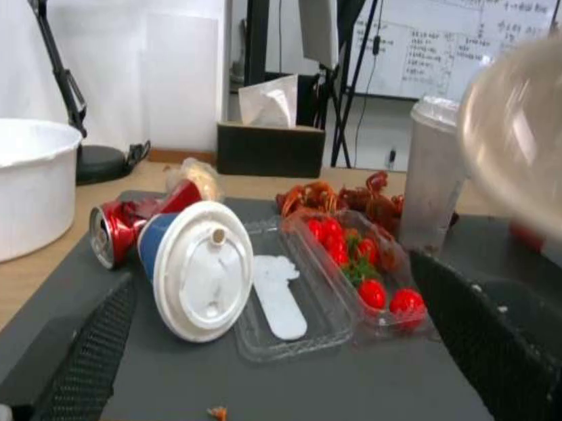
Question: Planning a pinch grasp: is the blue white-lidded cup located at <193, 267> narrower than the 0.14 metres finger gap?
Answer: Yep.

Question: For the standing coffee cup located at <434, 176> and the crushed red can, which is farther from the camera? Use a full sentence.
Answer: Measured from the camera, the farther of the standing coffee cup located at <434, 176> and the crushed red can is the standing coffee cup.

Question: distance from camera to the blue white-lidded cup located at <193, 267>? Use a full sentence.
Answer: From where the picture was taken, the blue white-lidded cup located at <193, 267> is about 0.260 metres away.

